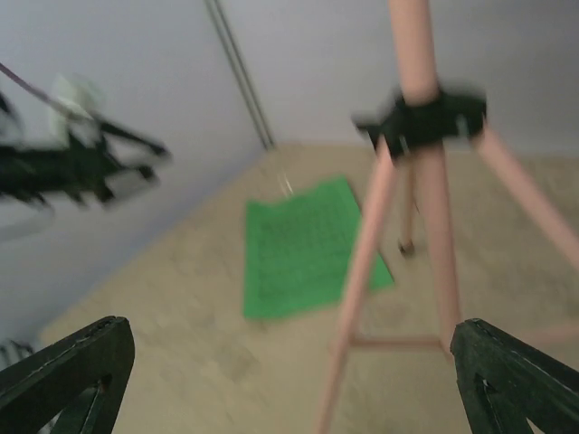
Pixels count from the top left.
The axial distance from the jaws to the pink music stand @ column 421, row 181 is 5.8 inches.
With respect to the gripper tips, the lateral displacement of the pink music stand @ column 421, row 181 is 3.3 inches right.
